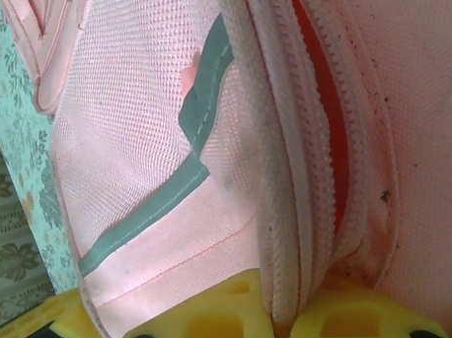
[request] If I want the fingers aimed exactly at the grey-green strip at (215, 50), how do I shift them without going forward? Use millimetres.
[reply] 13 to the left, 56 up
[request] what depth is the bag at (311, 90) at
Use millimetres. Digits only.
[reply] 65
[request] Robot, how far up or down in your own frame do you need to shift to line up with the bag at (311, 90)? Use millimetres.
[reply] 52 up
[request] Let me know the depth of the grey-green strip at (215, 50). Use millimetres. Digits only.
[reply] 73
[request] Where is the bag at (311, 90) left-right relative to the gripper fingers, and how far? Use millimetres.
[reply] 5 to the right
